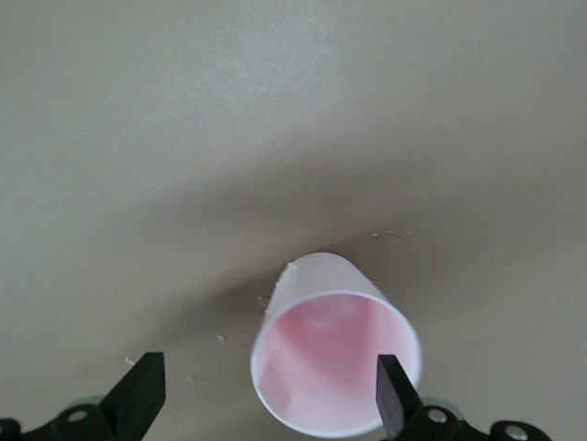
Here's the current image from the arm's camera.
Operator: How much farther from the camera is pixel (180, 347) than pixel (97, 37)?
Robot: Roughly 1.8 inches
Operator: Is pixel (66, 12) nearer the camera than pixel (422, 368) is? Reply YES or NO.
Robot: YES
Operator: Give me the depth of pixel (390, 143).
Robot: Roughly 8.7 inches
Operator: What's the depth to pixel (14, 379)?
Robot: Roughly 9.8 inches
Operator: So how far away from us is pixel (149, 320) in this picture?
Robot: Roughly 9.5 inches
